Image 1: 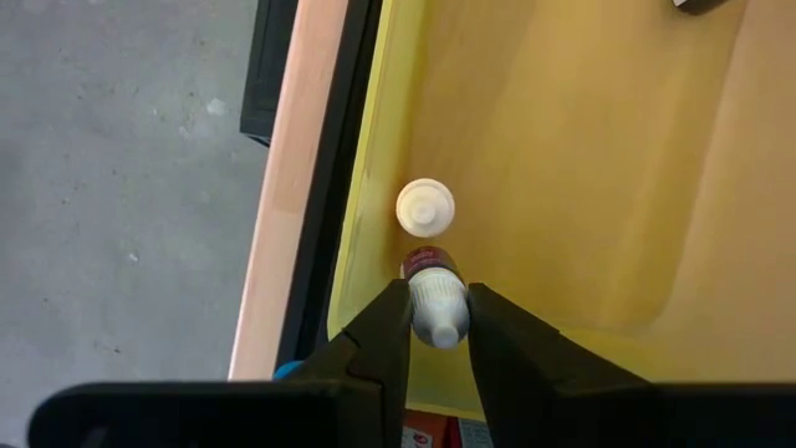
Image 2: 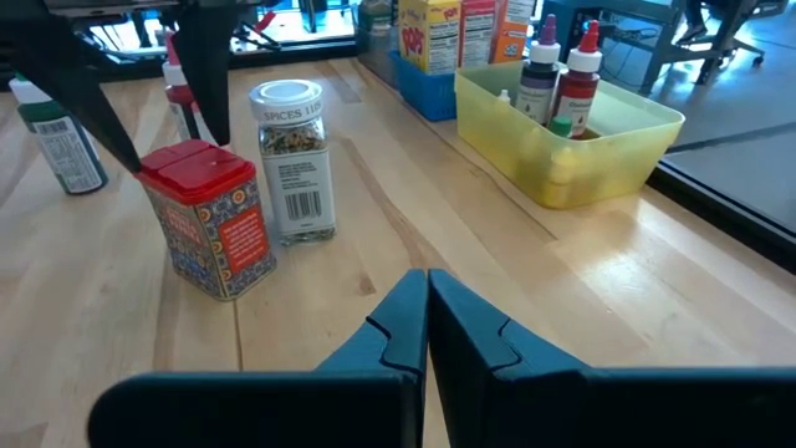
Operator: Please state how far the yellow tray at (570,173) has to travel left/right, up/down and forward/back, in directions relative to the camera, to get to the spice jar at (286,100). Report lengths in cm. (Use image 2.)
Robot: Left 19.8 cm; up 3.5 cm; back 6.9 cm
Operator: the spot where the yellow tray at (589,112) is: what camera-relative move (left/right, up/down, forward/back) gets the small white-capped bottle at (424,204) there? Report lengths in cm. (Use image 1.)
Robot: Right 6.1 cm; up 3.4 cm; forward 1.8 cm
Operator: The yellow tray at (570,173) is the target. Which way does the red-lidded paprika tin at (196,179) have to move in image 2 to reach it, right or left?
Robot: Right
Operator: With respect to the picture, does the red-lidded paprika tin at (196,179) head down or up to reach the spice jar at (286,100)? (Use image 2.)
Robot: Up
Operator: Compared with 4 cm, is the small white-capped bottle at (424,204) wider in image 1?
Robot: No
